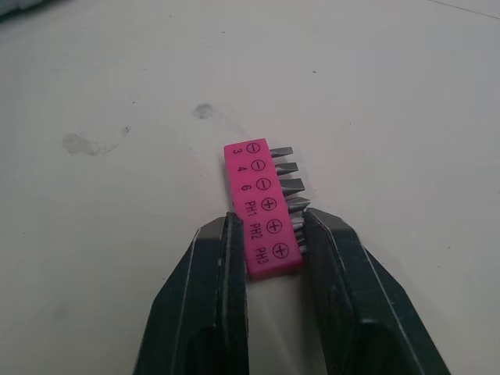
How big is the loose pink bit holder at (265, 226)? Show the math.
Real size ~ 4.6 cm
Edge pixels: (247, 140), (276, 274)
Size in the image = sqrt((276 - 247)**2 + (274 - 140)**2) = 137 px
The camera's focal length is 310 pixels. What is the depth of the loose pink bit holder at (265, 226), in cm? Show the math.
Depth = focal length * real size / size in the image = 310 * 4.6 / 137 = 10.4 cm
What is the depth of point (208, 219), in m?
0.106
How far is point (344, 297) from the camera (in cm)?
6.2
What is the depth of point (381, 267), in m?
0.067
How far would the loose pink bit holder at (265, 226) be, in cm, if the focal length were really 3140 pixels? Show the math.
Depth = focal length * real size / size in the image = 3140 * 4.6 / 137 = 105.4 cm
